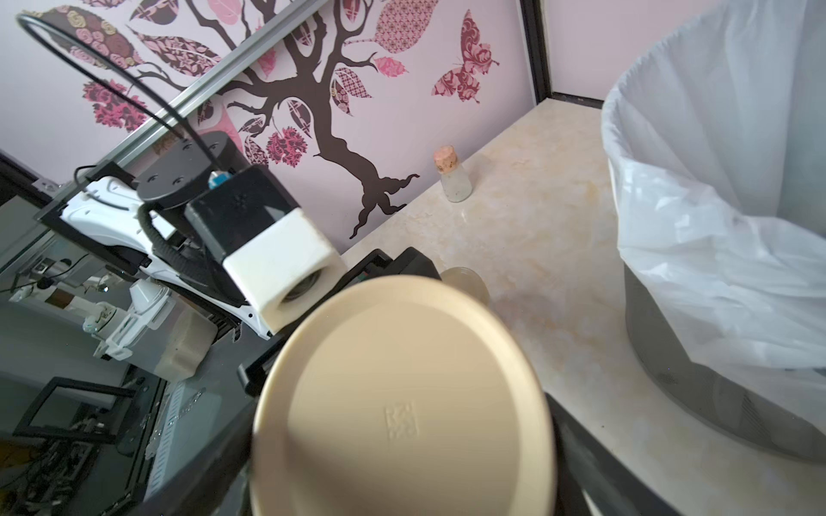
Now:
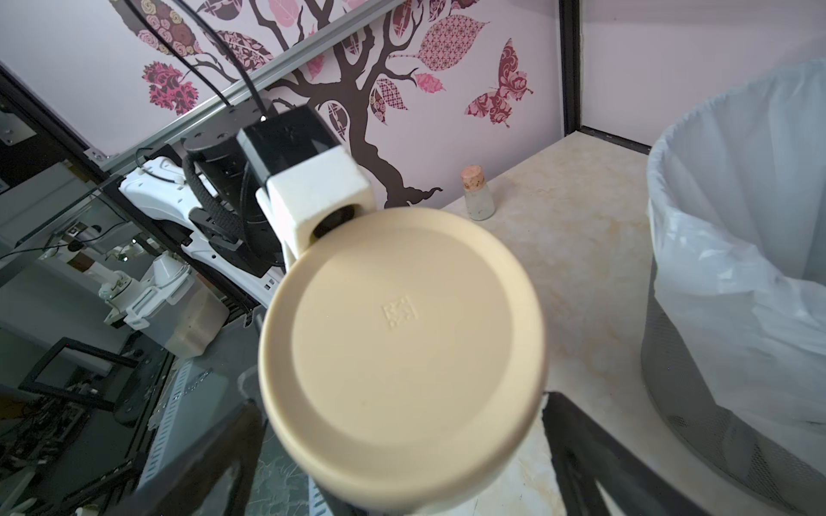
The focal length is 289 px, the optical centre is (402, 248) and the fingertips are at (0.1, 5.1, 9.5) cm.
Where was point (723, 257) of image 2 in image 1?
[679, 203]
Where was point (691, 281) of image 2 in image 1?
[650, 233]
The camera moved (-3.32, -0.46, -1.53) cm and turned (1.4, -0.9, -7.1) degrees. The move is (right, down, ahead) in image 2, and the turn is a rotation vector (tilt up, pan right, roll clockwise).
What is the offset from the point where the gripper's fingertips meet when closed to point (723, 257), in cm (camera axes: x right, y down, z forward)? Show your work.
Match in image 1: (679, 203)
Lens distortion: small
Corrected for the turn = (679, 203) rotated by (-1.4, 0.9, 7.1) degrees = (690, 245)
Parallax in x = 690 - 723 = -33 px
Pixels from centre = 690 - 402 = 288 px
Depth = (focal length · move right - pixels from centre · move ahead) / parallax = (289 · (-3.32) - 288 · (-1.53)) / (-33) = (-959.48 - (-440.64)) / (-33) = -518.84 / (-33) = 15.7 cm
Right of the camera = (x - centre x) · depth / focal length = (723 - 402) · 15.7 / 289 = 17.4 cm
Down from the camera = (y - centre y) · depth / focal length = (257 - 248) · 15.7 / 289 = 0.5 cm
From the fingertips = (right, down, depth) - fingertips = (17.4, 0.5, 15.7) - (0.1, 5.1, 9.5) = (17.3, -4.6, 6.2) cm
Between the fingers? no
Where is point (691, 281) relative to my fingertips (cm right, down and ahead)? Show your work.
Match in image 1: (650, 233)
Lens distortion: small
Corrected for the turn = (650, 233) rotated by (-1.4, 0.9, 7.1) degrees = (658, 271)
Parallax in x = 658 - 691 = -33 px
Pixels from centre = 658 - 402 = 256 px
Depth = (focal length · move right - pixels from centre · move ahead) / parallax = (289 · (-3.32) - 256 · (-1.53)) / (-33) = (-959.48 - (-391.68)) / (-33) = -567.8 / (-33) = 17.2 cm
Right of the camera ≈ 17.2 cm
Down from the camera ≈ 1.8 cm
From the fingertips = (right, down, depth) - fingertips = (17.2, 1.8, 17.2) - (0.1, 5.1, 9.5) = (17.1, -3.3, 7.7) cm
Between the fingers? no
